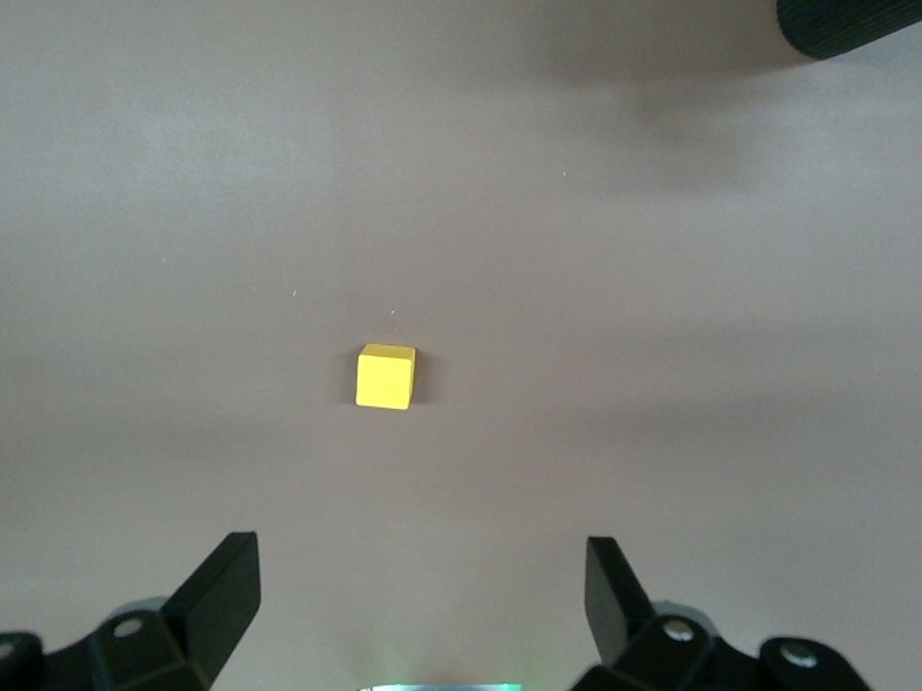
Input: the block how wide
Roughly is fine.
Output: approx. 2 inches
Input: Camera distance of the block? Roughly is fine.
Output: approx. 21 inches
